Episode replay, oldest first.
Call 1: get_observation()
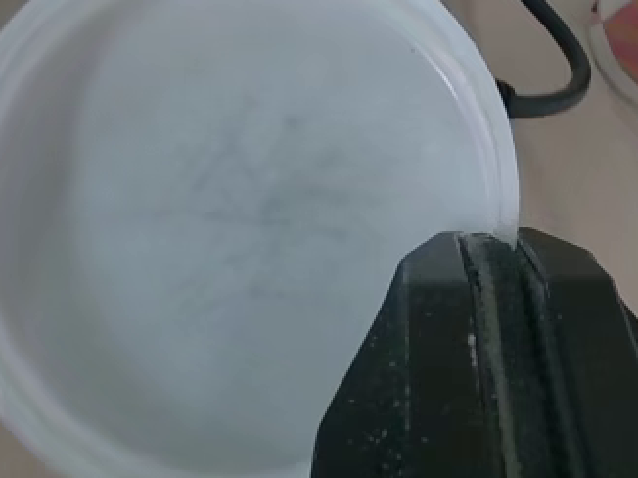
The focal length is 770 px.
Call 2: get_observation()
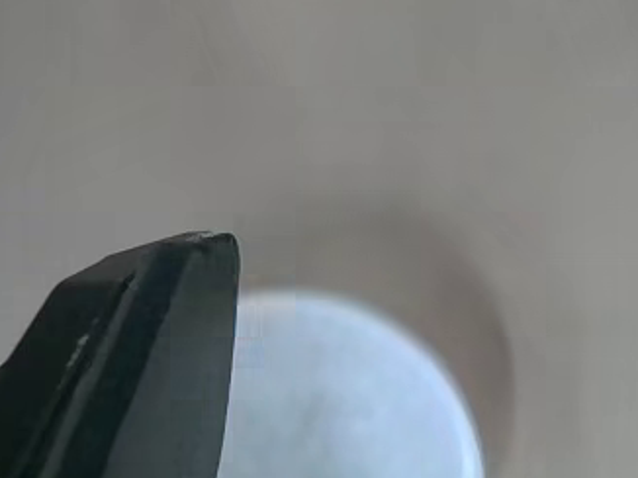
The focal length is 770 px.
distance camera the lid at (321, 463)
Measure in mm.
139 mm.

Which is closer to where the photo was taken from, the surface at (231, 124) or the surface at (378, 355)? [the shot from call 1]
The surface at (378, 355).

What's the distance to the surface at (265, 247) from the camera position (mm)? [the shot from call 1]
112 mm.

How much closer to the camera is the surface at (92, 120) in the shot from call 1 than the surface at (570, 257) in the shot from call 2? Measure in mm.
27 mm.

